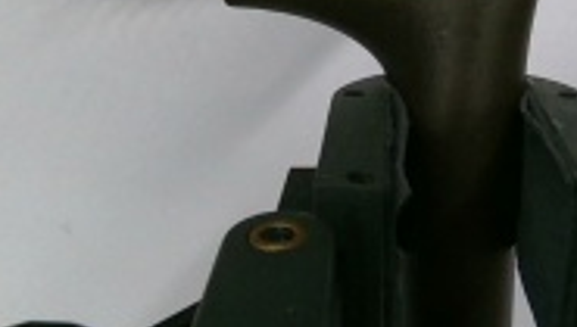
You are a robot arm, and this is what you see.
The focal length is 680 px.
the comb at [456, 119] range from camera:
94 mm
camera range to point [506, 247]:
98 mm
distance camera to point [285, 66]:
213 mm
